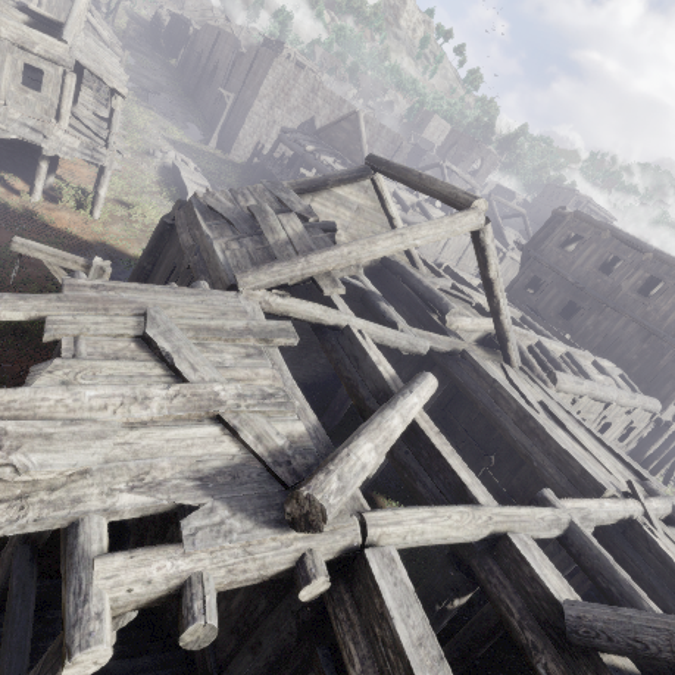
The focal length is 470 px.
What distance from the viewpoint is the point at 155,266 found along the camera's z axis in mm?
11986

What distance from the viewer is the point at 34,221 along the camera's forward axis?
16.7m

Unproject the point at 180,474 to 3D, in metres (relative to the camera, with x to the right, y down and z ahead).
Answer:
(-1.52, 1.31, 4.49)

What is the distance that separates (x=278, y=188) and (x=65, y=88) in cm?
1331

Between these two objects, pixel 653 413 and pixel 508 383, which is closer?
pixel 508 383

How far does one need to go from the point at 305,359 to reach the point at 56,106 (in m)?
14.8

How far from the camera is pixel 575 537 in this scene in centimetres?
706

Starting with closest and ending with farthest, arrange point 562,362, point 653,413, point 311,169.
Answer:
point 562,362
point 653,413
point 311,169

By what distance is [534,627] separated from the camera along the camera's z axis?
560 cm

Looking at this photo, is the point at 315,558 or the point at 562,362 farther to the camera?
the point at 562,362

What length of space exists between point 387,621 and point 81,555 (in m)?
2.60

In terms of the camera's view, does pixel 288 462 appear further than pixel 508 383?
No

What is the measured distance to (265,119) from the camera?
4021 centimetres

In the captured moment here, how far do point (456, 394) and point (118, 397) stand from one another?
1176 centimetres

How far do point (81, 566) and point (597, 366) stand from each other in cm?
1905

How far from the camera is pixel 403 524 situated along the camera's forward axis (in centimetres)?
506

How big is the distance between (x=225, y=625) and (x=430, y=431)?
3.85 metres

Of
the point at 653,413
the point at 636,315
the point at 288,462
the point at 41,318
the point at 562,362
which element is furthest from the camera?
the point at 636,315

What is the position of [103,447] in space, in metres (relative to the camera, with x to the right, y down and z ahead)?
(-2.22, 1.04, 4.38)

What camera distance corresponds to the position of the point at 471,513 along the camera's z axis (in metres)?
5.92

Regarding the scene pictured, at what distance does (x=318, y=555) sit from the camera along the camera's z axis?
4428mm

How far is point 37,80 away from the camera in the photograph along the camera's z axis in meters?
22.8

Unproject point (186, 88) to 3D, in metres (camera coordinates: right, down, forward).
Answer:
(-17.20, -28.13, 51.75)
